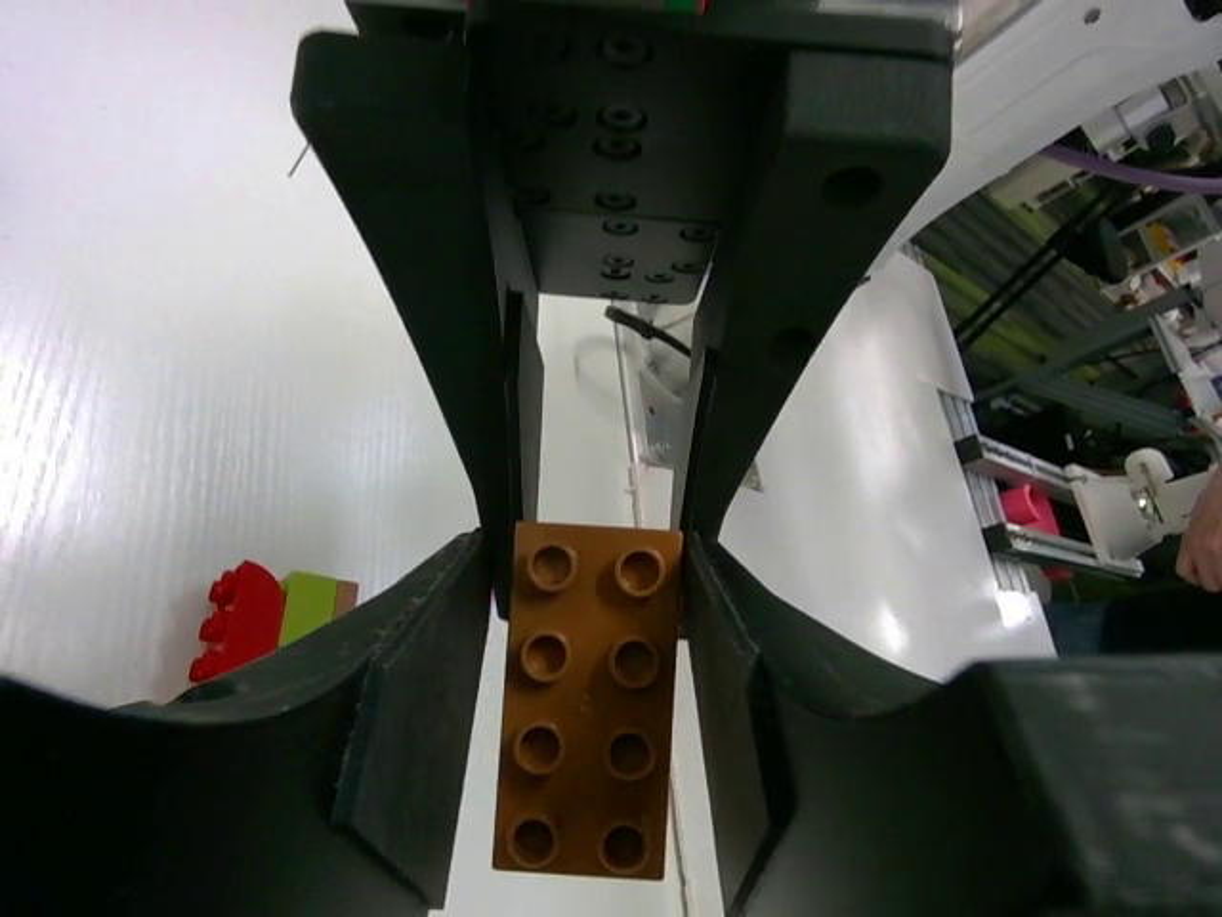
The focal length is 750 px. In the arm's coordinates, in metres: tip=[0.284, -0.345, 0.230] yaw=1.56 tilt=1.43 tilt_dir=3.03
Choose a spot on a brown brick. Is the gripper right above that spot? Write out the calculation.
Brown brick: at (587, 698)
Spot straight below the gripper: (584, 552)
Gap right in the image ≈ 0.002 m
Gap up in the image ≈ -0.028 m
Image right, in the arm's axes = (cos(yaw), sin(yaw)) = (cos(1.56), sin(1.56)) = (0.011, 1.000)
Image up, in the arm's axes = (-sin(yaw), cos(yaw)) = (-1.000, 0.011)
Move = gap right · image right + gap up · image up = 0.002 · (0.011, 1.000) + (-0.028) · (-1.000, 0.011) = (0.028, 0.002) m
New position = tip + move = (0.284, -0.345) + (0.028, 0.002) = (0.312, -0.343) m
Distance to move = √(0.028² + 0.002²) = 0.028 m
Lined up (within 0.02 m)? 0.028 ≥ 0.02, so no
